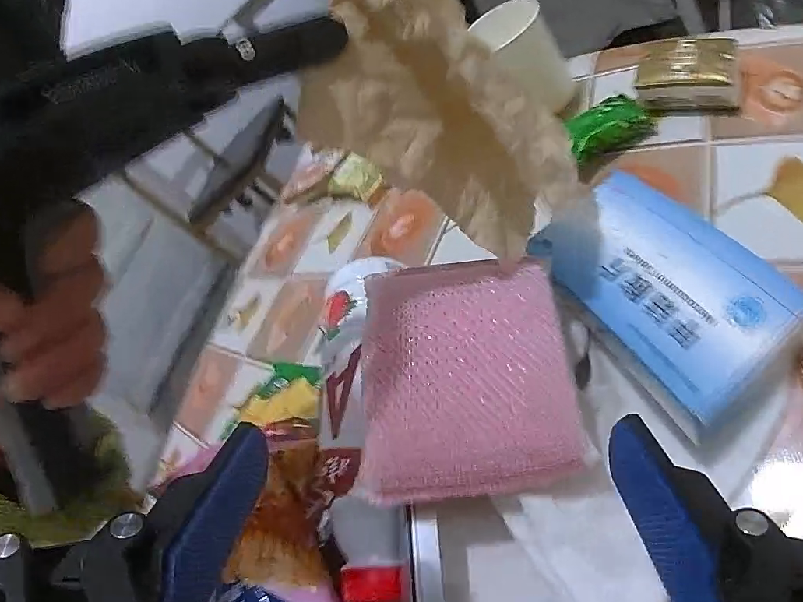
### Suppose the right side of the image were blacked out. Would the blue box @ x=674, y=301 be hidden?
yes

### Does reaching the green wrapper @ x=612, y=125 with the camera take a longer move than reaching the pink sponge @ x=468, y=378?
yes

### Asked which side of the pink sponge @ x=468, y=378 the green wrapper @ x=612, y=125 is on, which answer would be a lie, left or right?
left

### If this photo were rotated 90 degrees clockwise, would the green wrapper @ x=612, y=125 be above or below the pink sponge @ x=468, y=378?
below

